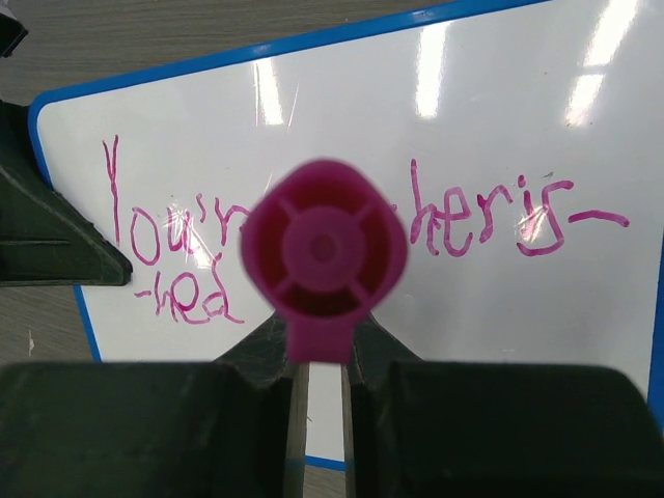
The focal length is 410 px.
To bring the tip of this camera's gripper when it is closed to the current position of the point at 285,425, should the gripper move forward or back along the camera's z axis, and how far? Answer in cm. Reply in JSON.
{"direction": "back", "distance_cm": 8.6}

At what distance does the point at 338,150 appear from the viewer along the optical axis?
0.169 meters

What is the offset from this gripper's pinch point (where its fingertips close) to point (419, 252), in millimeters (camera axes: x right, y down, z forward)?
(39, -16, 21)

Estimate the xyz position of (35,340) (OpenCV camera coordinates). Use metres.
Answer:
(-0.262, 0.082, 0.354)

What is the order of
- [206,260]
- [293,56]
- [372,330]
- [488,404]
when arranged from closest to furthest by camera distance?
[488,404]
[372,330]
[293,56]
[206,260]

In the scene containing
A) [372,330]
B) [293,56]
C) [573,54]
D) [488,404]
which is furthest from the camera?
[293,56]

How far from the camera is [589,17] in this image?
128 mm

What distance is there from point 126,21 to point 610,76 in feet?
1.615

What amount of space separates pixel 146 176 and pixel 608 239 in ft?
0.676

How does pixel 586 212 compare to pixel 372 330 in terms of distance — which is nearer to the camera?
pixel 372 330

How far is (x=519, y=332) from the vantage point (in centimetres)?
16.6

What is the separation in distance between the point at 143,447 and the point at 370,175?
147 mm

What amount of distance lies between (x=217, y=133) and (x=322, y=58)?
59mm

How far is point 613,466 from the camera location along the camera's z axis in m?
0.030

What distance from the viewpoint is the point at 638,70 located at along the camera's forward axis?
5.03 inches

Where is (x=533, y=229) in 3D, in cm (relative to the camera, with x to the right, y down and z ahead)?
(7.6, -0.7, 15.3)

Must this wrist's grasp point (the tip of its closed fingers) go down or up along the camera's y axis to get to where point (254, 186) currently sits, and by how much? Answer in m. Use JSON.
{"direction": "up", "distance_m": 0.047}

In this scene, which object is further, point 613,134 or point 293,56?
point 293,56

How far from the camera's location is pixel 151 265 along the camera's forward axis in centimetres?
22.2

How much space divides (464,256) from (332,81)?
88 mm

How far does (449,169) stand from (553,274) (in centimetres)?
5.7

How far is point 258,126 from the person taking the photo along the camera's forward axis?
17.7 cm

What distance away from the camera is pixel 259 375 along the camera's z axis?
70 millimetres

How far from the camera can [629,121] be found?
0.133m

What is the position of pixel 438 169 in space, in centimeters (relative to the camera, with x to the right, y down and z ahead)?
(4.1, -3.1, 15.8)

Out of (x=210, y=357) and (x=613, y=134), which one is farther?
(x=210, y=357)

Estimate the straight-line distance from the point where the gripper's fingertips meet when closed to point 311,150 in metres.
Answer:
0.064
